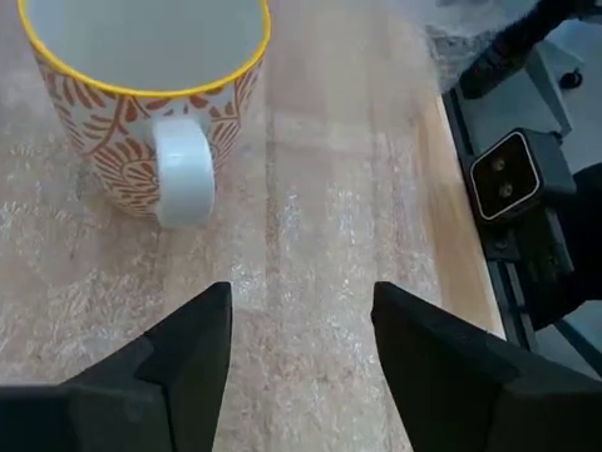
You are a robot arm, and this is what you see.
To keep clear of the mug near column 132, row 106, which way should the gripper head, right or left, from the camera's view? Right
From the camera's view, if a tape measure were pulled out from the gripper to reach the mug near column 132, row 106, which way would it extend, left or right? Left
